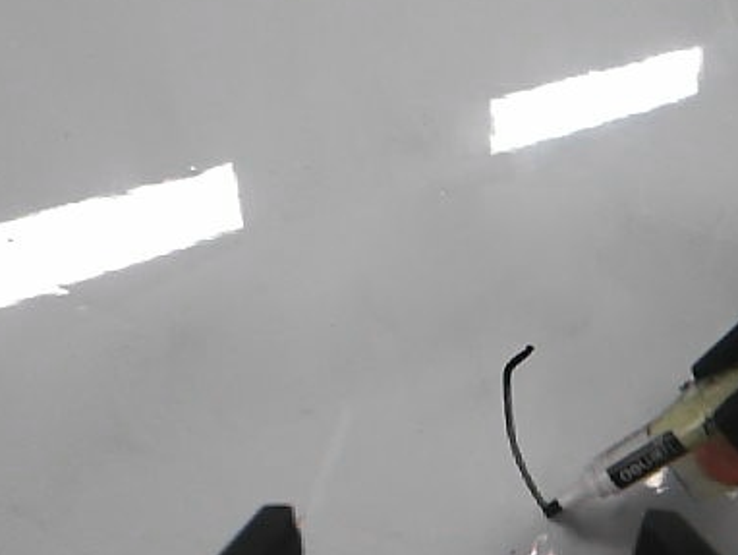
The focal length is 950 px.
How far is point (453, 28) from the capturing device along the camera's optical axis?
424mm

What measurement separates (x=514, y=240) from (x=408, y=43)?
0.315 feet

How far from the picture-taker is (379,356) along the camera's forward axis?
1.096 feet

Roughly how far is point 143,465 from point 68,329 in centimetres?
4.6

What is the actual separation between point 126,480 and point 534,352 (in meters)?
0.161

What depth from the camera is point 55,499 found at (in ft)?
0.885

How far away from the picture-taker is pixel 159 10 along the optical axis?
1.164 ft

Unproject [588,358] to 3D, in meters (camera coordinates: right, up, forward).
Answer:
(0.089, -0.033, 0.378)

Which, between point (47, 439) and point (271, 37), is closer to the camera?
point (47, 439)

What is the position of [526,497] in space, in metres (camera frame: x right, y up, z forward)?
(0.056, -0.079, 0.336)

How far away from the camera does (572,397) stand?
1.200 feet

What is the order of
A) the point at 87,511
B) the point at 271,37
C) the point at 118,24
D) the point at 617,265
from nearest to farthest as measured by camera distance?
the point at 87,511
the point at 118,24
the point at 271,37
the point at 617,265

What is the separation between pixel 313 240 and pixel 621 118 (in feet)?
0.625

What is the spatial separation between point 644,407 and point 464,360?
0.284 ft

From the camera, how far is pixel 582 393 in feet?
1.210

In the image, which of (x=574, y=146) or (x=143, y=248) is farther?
(x=574, y=146)

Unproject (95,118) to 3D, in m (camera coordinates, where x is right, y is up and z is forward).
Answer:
(-0.088, 0.051, 0.325)

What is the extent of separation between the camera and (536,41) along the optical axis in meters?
0.448

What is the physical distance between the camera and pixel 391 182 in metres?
0.371

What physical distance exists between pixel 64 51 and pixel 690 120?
30.4 centimetres

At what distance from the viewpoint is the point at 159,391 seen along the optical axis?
0.295 metres

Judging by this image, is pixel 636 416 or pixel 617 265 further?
pixel 617 265

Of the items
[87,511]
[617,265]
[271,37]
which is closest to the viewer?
[87,511]
